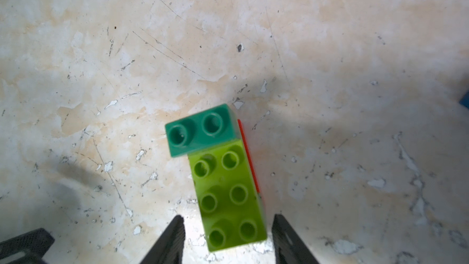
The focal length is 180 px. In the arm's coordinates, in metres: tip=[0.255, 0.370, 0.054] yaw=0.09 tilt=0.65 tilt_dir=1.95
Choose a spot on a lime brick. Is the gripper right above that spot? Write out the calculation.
Lime brick: at (229, 197)
Spot straight below the gripper: (224, 224)
Offset right in the image ≈ 0.004 m
Offset up in the image ≈ 0.015 m
Image right, in the arm's axes = (cos(yaw), sin(yaw)) = (cos(0.09), sin(0.09)) = (0.996, 0.090)
Image up, in the arm's axes = (-sin(yaw), cos(yaw)) = (-0.090, 0.996)
Move = offset right × image right + offset up × image up = 0.004 × (0.996, 0.090) + 0.015 × (-0.090, 0.996) = (0.003, 0.015) m
Goal = tip + move = (0.255, 0.370) + (0.003, 0.015) = (0.258, 0.385) m
Distance to move = √(0.003² + 0.015²) = 0.015 m
Lined up (within 0.02 m)? 0.015 < 0.02, so yes
